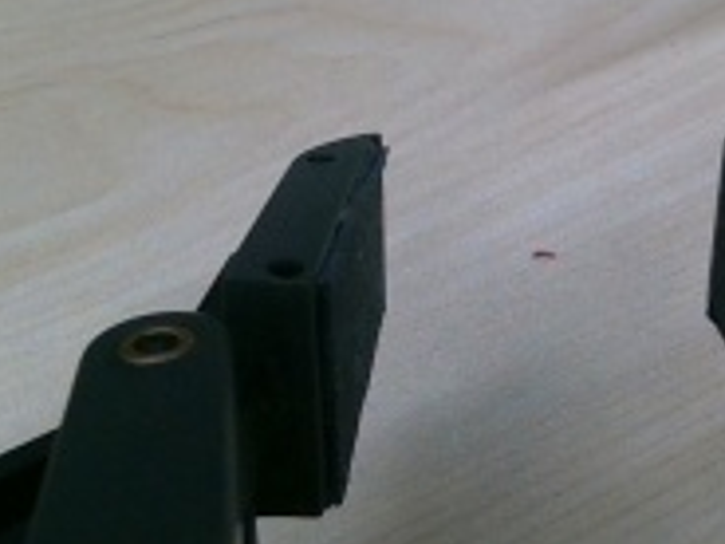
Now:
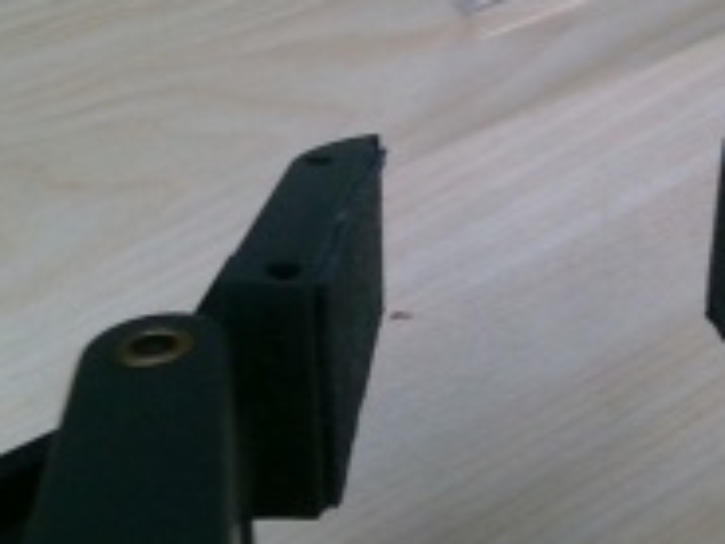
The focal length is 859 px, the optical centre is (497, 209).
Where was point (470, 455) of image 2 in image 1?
[626, 408]
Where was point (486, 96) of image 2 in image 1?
[623, 25]
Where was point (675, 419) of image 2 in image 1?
out of view
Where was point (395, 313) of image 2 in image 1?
[537, 252]
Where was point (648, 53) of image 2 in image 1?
out of view
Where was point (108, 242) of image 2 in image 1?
[223, 168]
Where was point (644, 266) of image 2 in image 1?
out of view
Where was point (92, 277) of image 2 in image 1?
[208, 205]
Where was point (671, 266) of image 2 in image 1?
out of view
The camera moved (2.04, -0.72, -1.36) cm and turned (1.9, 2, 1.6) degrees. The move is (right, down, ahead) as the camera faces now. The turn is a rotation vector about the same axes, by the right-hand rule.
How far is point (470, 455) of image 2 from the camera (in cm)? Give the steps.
Same point in image 1: (626, 408)
Lens distortion: small
Without the rotation = (626, 408) rotated by (-1.9, -2, -1.6) degrees = (602, 434)
Shift in x = 602 - 470 = 132 px
Pixels from centre = 602 - 497 = 105 px
Depth = (focal length · move right - pixels from centre · move ahead) / shift = (859 · 2.04 - 105 · (-1.36)) / 132 = (1752.36 - (-142.8)) / 132 = 1895.16 / 132 = 14.4 cm
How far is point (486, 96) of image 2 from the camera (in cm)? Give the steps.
Same point in image 1: (623, 25)
Lens distortion: small
Without the rotation = (623, 25) rotated by (-1.9, -2, -1.6) degrees = (587, 52)
Shift in x = 587 - 486 = 101 px
Pixels from centre = 587 - 497 = 90 px
Depth = (focal length · move right - pixels from centre · move ahead) / shift = (859 · 2.04 - 90 · (-1.36)) / 101 = (1752.36 - (-122.4)) / 101 = 1874.76 / 101 = 18.6 cm
